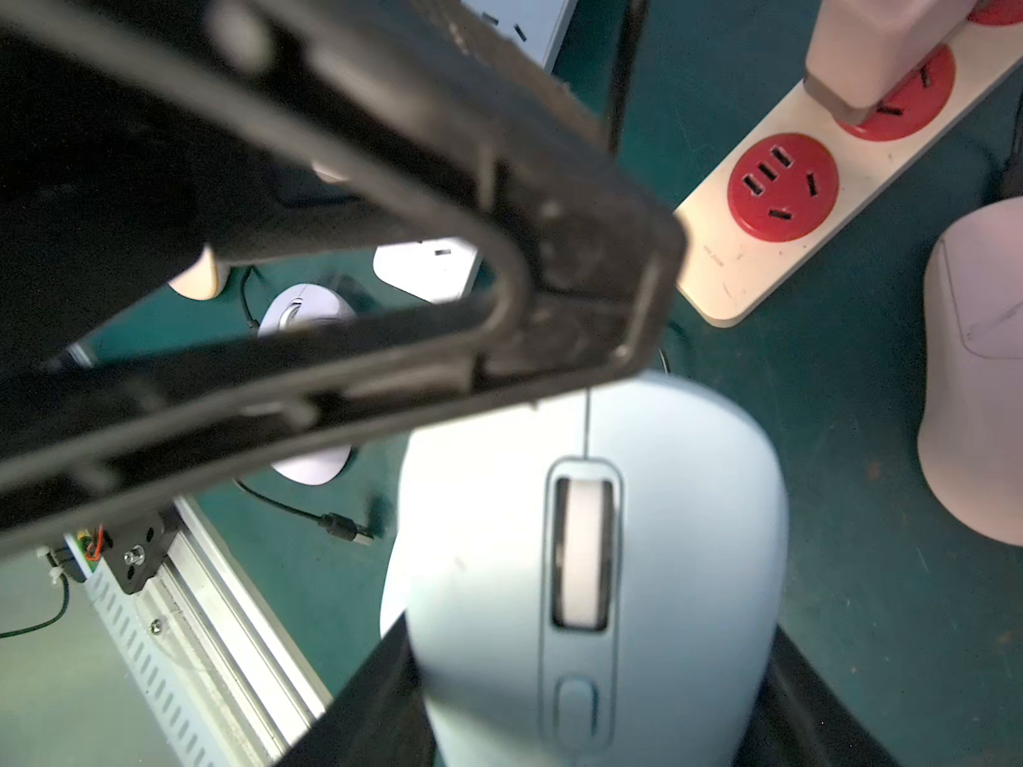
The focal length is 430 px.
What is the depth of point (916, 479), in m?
0.167
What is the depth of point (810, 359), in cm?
18.0
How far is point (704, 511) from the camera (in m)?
0.064
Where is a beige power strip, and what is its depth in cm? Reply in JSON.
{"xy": [737, 267], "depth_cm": 16.3}
